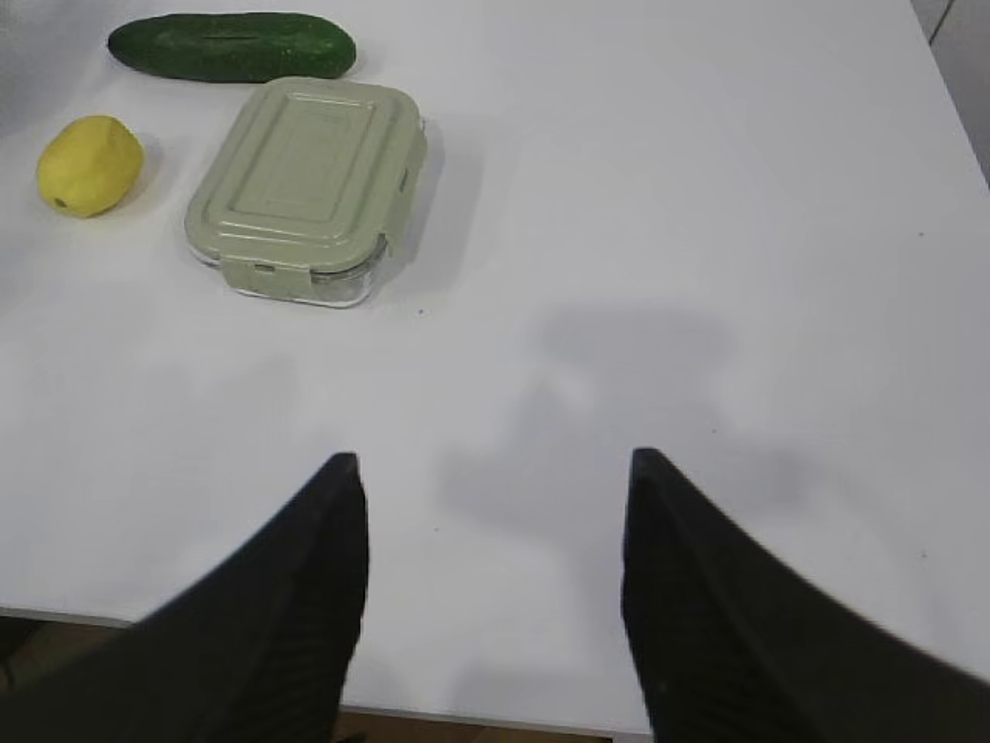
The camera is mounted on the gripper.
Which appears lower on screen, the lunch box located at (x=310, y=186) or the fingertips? The fingertips
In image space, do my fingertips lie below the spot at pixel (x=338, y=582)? No
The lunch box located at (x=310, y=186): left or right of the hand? Left
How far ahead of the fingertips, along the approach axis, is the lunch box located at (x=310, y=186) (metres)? About 0.302 metres
